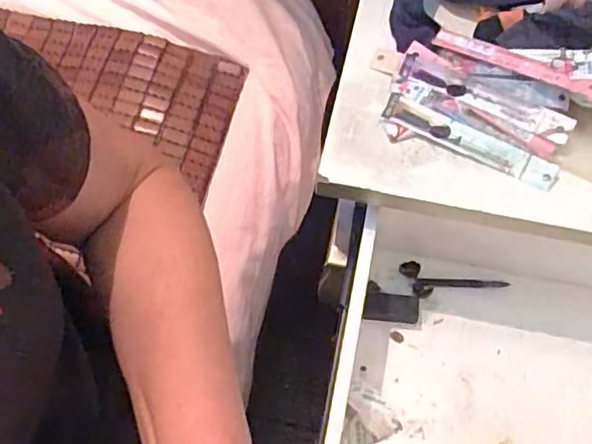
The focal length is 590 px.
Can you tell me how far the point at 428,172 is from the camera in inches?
22.24

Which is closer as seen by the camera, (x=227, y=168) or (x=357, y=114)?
(x=357, y=114)

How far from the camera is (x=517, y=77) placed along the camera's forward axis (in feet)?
1.864

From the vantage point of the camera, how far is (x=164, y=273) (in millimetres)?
333

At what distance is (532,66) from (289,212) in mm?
334

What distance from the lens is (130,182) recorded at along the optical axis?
1.186 feet

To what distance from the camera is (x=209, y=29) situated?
698 mm

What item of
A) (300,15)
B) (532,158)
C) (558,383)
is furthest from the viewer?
(300,15)

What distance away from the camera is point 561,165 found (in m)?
0.557

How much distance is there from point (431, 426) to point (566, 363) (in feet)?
0.573

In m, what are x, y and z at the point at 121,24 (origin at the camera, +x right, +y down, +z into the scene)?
(-0.212, -0.243, 0.727)

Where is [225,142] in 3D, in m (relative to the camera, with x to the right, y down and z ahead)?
(-0.079, -0.091, 0.671)

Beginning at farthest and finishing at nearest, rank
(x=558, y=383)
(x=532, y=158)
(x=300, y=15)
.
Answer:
(x=300, y=15), (x=558, y=383), (x=532, y=158)

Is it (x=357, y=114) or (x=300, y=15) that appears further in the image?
(x=300, y=15)

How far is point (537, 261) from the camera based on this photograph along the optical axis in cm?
69.5

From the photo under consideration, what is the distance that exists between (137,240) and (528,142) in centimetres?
39.9

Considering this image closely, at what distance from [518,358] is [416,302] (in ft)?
0.429

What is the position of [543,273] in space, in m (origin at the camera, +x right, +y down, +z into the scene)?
(0.299, 0.062, 0.697)

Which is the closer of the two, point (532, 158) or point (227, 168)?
point (532, 158)

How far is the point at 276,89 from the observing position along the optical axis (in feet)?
2.422

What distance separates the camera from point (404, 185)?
1.819 ft

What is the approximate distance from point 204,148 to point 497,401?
1.400 ft

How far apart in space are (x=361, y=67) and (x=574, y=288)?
0.368m
